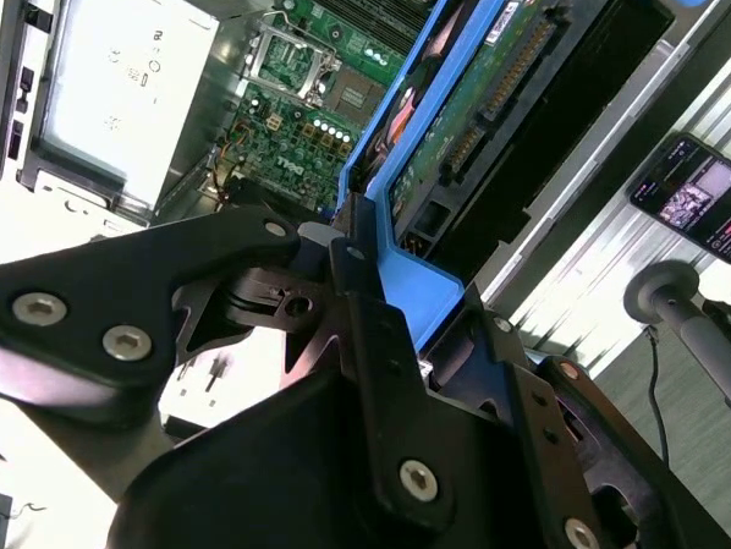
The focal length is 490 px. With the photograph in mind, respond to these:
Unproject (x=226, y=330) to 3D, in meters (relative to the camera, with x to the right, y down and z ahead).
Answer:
(-0.032, 0.013, 0.110)

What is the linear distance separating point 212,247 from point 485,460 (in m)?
0.063

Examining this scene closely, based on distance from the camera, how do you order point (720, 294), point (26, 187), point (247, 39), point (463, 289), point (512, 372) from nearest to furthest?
point (512, 372) < point (463, 289) < point (26, 187) < point (247, 39) < point (720, 294)

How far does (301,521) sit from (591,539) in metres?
0.042

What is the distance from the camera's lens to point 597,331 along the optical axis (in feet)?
1.890

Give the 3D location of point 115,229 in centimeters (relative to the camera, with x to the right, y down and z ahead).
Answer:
(-16.7, -3.0, 32.1)

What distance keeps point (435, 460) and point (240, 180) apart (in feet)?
1.200

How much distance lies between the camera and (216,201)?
421mm

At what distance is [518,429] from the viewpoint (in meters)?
0.085

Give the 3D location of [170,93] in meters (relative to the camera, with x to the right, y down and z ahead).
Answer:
(-0.117, -0.109, 0.290)

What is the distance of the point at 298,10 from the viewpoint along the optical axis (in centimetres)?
39.2

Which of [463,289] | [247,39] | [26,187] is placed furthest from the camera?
[247,39]

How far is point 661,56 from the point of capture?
0.280 m

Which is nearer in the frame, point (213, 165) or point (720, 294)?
point (213, 165)

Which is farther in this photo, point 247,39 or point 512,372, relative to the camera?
point 247,39

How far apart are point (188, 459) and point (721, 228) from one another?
589 mm

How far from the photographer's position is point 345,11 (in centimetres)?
38.8

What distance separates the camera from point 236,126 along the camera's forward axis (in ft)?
1.438

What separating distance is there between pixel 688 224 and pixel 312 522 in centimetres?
55.5

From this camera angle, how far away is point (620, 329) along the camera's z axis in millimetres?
575

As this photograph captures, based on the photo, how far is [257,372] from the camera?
1.994 feet

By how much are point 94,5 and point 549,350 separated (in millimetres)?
551

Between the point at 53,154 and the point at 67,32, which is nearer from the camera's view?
the point at 67,32
